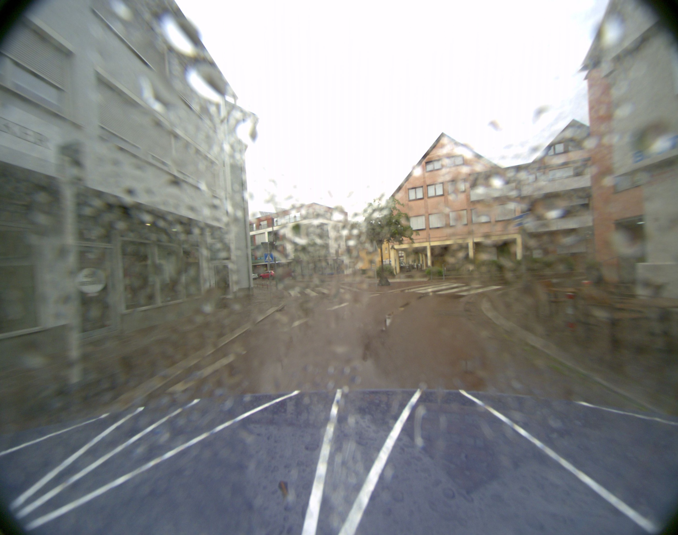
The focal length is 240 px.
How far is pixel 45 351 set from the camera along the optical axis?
15.4 ft

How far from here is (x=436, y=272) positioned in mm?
23209

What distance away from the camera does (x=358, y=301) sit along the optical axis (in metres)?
11.0

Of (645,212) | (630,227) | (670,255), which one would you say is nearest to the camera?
(670,255)

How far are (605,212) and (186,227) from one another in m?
18.4

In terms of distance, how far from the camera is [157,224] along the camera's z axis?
7158 millimetres

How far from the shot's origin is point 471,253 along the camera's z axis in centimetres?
2396

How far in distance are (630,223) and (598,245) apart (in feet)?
5.82

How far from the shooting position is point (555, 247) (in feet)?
76.3

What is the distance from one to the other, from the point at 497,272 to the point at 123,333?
2558cm

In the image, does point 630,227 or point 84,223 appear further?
point 630,227

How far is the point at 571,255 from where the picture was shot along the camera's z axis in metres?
22.8

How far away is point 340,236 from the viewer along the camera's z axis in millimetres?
44263

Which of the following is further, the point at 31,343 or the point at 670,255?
the point at 670,255

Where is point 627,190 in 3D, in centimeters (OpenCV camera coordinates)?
(1233, -343, 1024)

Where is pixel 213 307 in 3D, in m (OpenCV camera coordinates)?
(-6.13, 1.81, 11.47)

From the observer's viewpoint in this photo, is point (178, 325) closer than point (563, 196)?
Yes

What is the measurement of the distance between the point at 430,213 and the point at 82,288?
85.6ft

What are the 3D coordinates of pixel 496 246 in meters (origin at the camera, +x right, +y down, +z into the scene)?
(16.62, -2.51, 25.34)

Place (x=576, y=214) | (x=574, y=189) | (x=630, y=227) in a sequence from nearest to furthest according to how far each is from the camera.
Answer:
1. (x=630, y=227)
2. (x=574, y=189)
3. (x=576, y=214)

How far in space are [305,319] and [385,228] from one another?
9819 millimetres

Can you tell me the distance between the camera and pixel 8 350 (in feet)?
13.8

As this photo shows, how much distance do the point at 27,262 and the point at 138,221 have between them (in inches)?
91.7
